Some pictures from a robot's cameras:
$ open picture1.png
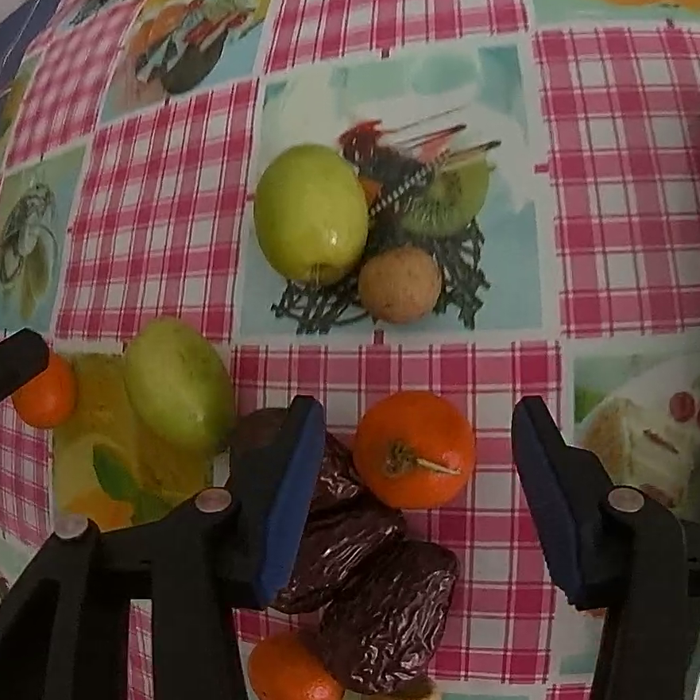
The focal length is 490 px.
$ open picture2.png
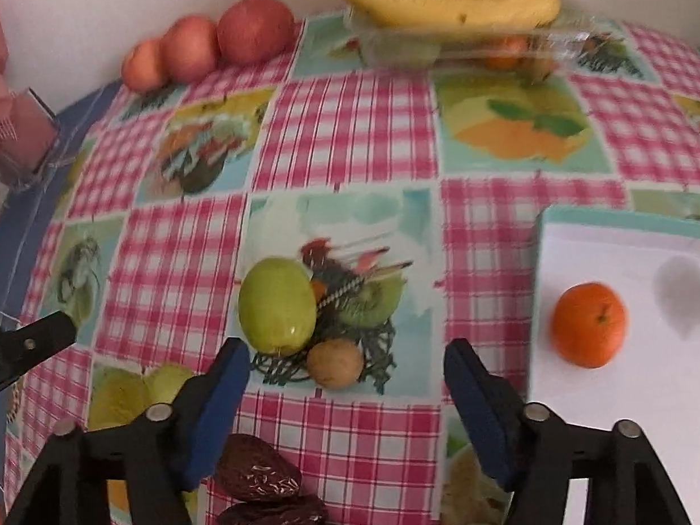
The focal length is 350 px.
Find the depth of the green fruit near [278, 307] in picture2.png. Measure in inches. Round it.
approximately 6 inches
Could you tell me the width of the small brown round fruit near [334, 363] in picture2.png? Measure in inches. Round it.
approximately 1 inch
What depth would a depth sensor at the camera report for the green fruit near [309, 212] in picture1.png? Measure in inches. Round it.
approximately 6 inches
